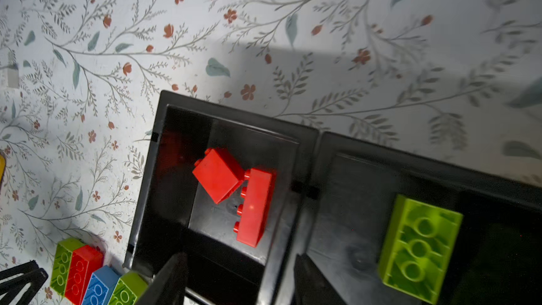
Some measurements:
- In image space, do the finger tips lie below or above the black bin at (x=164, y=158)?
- below
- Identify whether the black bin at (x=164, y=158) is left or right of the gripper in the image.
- left
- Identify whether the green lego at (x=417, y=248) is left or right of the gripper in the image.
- right
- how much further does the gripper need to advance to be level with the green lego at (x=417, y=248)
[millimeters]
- 45mm
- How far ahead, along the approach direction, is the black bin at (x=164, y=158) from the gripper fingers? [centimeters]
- 8.7cm
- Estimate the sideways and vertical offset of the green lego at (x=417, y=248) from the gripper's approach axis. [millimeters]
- right 129mm, then down 44mm
